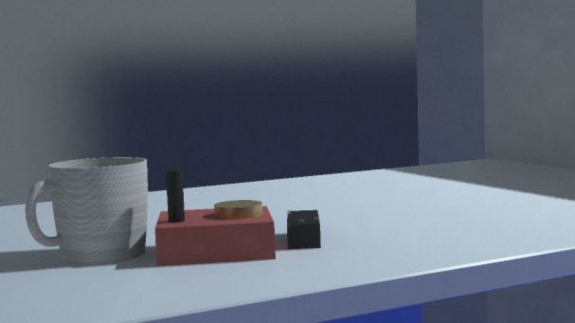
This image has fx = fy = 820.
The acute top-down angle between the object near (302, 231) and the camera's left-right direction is 90°.
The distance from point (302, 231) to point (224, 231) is 9.1 cm.
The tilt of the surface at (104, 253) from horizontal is 82°.
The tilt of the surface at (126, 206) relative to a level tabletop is 87°.
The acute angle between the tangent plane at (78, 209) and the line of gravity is 3°.
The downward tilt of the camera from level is 6°.
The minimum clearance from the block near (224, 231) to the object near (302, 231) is 1.6 cm.
